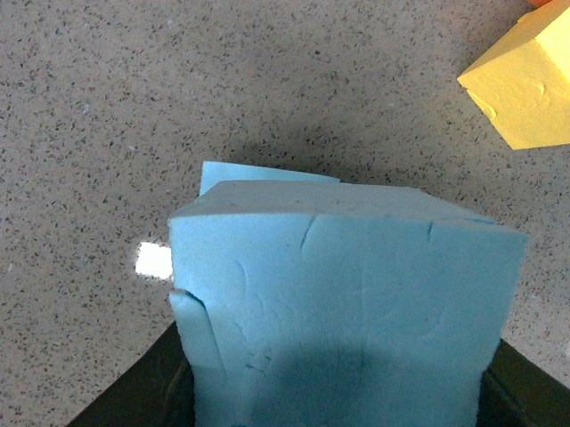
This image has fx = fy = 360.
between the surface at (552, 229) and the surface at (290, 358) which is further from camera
The surface at (552, 229), it's more distant.
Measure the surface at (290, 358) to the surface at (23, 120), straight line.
Around 21.6 cm.
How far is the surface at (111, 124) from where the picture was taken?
It's roughly 20.5 cm from the lens.
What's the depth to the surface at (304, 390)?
Estimated at 6.5 cm.
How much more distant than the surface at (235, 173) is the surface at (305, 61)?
It's 5.7 cm farther away.
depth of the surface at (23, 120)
It's 19.9 cm away.
